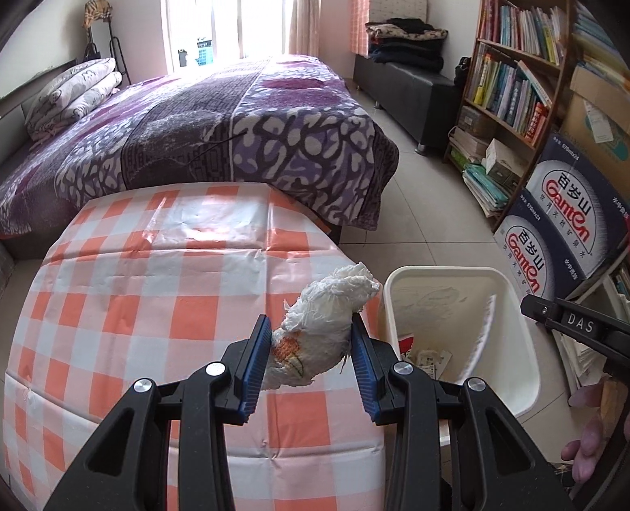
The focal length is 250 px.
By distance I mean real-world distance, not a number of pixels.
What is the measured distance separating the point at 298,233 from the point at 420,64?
158.4 centimetres

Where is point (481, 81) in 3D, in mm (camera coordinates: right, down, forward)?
(679, -711, 651)

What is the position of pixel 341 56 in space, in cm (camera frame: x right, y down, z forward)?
(25.7, -181.7, 173.9)

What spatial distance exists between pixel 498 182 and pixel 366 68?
1475 mm

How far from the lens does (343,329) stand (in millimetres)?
107

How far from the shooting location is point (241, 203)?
37.9 cm

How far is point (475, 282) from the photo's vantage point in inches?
12.87

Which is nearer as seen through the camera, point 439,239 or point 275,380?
point 275,380

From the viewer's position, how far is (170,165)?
0.41 m

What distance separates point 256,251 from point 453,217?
0.76 meters

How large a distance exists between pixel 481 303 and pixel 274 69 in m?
1.02

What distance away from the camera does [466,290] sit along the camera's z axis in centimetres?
34.4

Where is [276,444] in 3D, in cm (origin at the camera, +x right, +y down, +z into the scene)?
(-3.4, 17.0, 17.6)

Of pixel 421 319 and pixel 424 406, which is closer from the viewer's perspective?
pixel 424 406

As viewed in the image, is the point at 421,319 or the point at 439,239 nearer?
the point at 421,319

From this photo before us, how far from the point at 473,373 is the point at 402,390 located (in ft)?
1.36

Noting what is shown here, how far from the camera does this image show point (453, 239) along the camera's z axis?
72.6 cm

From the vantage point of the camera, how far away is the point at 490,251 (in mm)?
704

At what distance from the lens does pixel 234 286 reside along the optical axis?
27.9 centimetres

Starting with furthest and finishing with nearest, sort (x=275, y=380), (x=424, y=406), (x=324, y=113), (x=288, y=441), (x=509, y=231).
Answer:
(x=509, y=231), (x=324, y=113), (x=288, y=441), (x=275, y=380), (x=424, y=406)

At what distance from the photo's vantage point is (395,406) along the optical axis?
6.2 cm

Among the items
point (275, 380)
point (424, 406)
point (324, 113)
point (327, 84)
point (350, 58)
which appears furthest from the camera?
point (350, 58)

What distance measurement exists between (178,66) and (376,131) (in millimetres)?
2560
